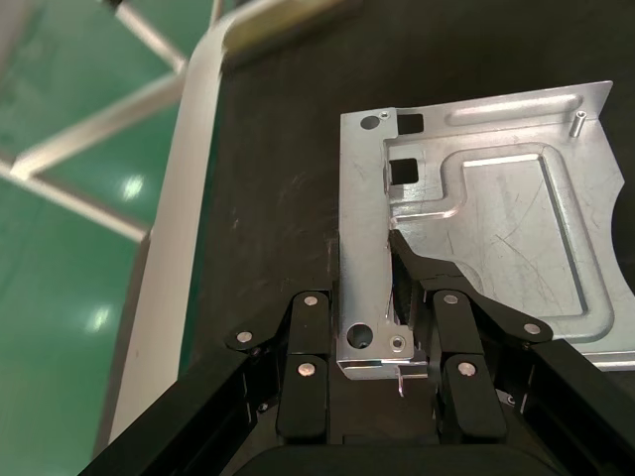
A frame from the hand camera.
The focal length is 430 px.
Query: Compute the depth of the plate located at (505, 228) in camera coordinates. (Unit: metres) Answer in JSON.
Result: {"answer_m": 0.179}
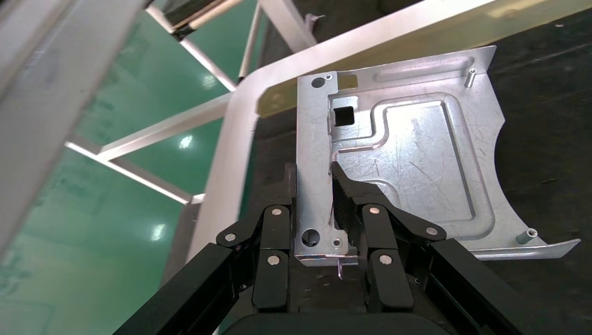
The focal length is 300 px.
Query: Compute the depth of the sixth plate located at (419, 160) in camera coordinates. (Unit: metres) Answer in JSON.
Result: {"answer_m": 0.188}
